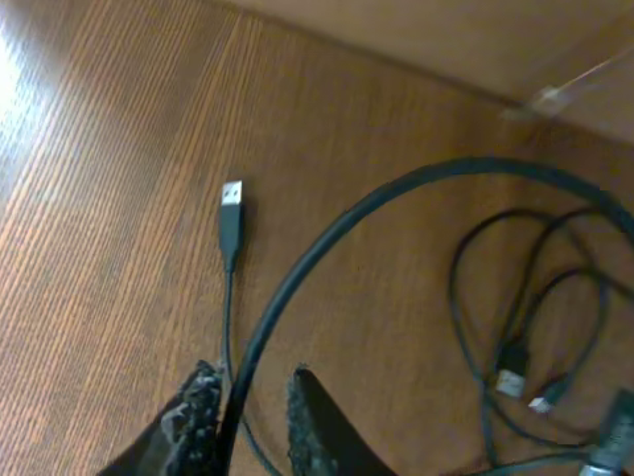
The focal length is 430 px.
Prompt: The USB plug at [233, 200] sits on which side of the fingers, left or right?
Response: Left, I think.

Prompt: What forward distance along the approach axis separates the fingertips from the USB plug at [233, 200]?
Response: 15.2 cm along the approach axis.

